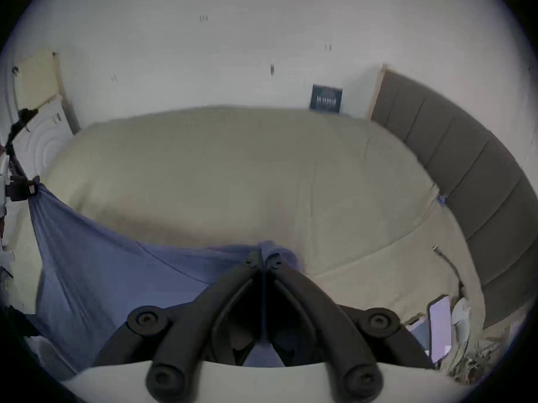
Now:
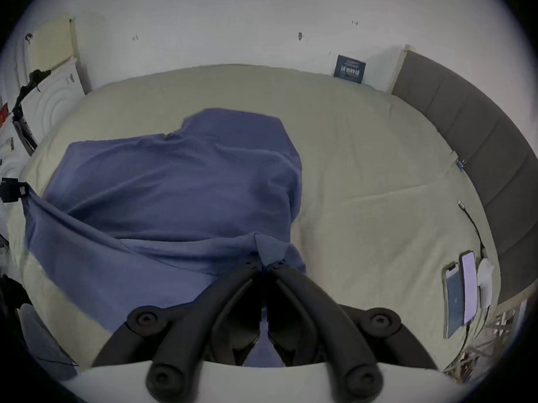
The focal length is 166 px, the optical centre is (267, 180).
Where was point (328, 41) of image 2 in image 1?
[301, 72]
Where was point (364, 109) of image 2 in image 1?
[333, 153]
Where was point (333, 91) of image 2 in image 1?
[303, 134]
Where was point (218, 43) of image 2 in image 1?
[193, 84]
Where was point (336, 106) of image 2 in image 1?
[302, 157]
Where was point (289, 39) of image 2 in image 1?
[262, 74]
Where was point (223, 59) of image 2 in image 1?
[200, 100]
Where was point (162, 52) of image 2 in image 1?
[142, 94]
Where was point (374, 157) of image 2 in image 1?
[332, 219]
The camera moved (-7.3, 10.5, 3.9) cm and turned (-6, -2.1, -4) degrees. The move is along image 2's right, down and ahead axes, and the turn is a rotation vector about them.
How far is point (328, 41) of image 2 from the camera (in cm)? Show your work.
Same point in image 1: (301, 72)
Lens distortion: too large to triangulate
Depth by eye ~ 62.3 cm
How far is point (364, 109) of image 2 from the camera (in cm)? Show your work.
Same point in image 1: (333, 153)
Lens distortion: too large to triangulate
Depth by eye ~ 43.3 cm
